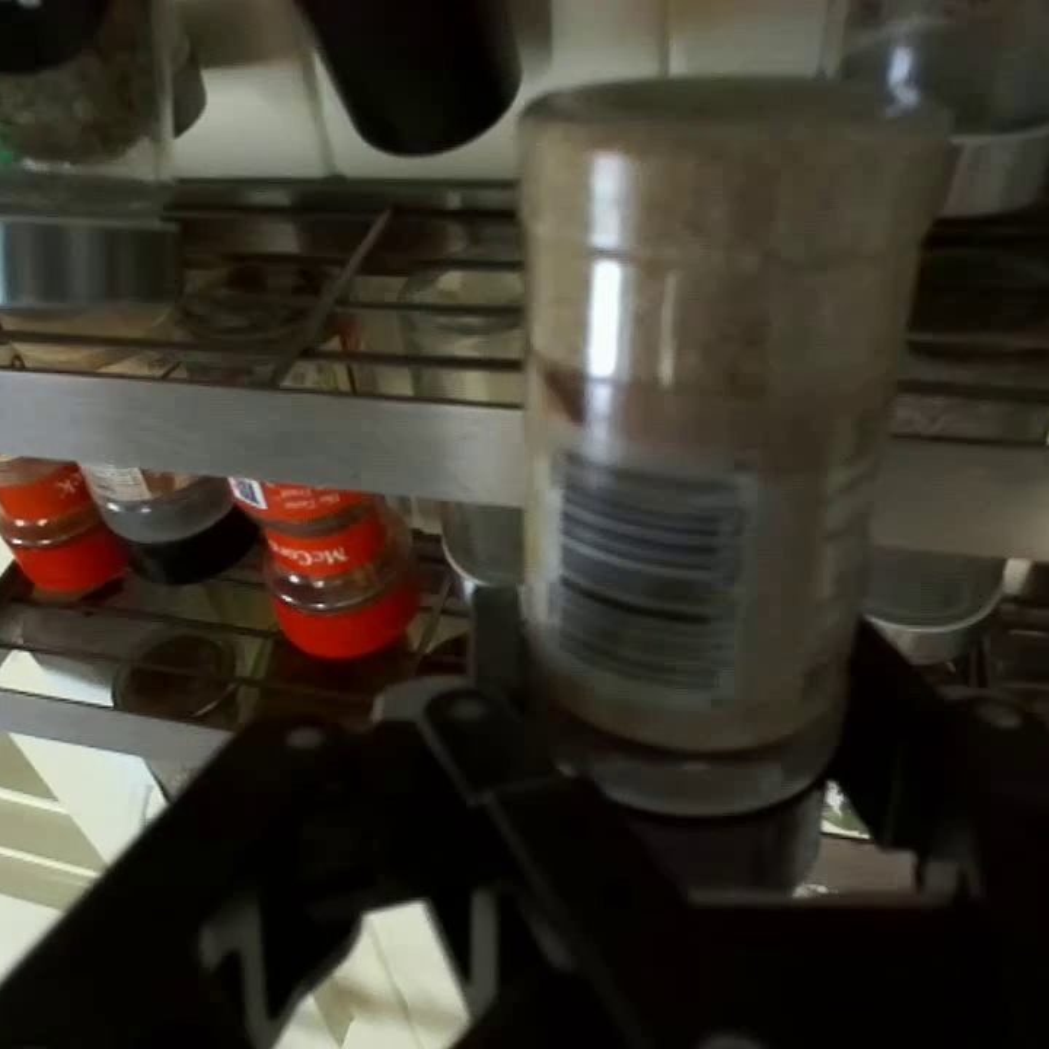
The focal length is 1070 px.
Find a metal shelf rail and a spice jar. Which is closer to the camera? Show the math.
Metal shelf rail: at (386, 434), depth ≈ 20.4 cm
Spice jar: at (341, 563), depth ≈ 29.3 cm
Depths: 20.4 < 29.3
Closer: metal shelf rail
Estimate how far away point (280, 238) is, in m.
0.27
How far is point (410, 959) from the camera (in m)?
0.64
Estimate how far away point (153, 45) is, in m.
0.17
